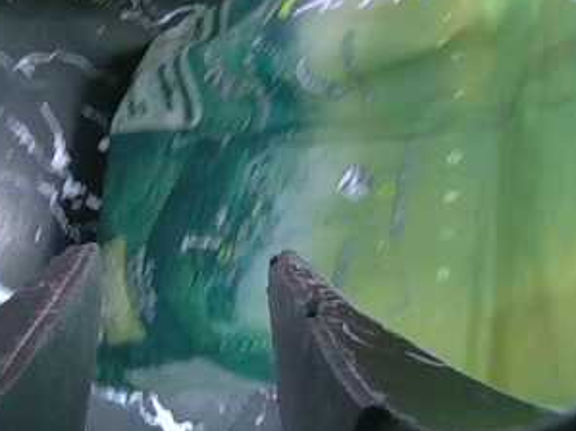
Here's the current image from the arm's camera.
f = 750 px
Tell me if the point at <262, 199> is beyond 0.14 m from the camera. yep
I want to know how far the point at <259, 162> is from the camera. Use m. Seen from the camera, the point at <259, 162> lies at a depth of 0.288 m.
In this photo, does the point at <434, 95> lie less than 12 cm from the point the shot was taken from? nope
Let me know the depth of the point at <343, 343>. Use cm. The point at <343, 343> sits 9.9 cm from the camera.
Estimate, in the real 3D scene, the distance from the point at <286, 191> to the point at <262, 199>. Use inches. The point at <286, 191> and the point at <262, 199> are 0.4 in apart.
